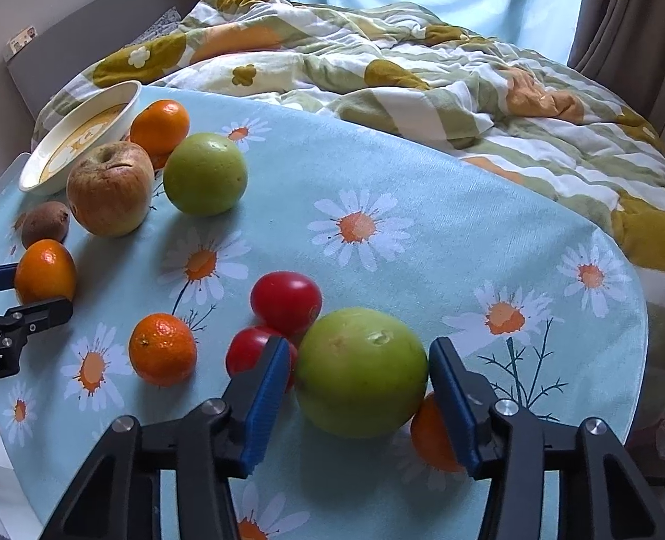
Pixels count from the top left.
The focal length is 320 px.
Please estimate how far the point at (547, 496) lies from the point at (440, 513).
(A) 3.7 inches (B) 7.0 inches (C) 2.0 inches (D) 1.1 inches
(C)
which one closer to camera, the point at (242, 3) or the point at (547, 496)?
(A) the point at (547, 496) (B) the point at (242, 3)
(A)
Between the point at (317, 102) and the point at (615, 298), which is further from where the shot was taken?
(A) the point at (615, 298) (B) the point at (317, 102)
(B)
Say whether the point at (110, 383) is located less than 4 inches from the camera that shot this.
(A) Yes (B) No
(B)
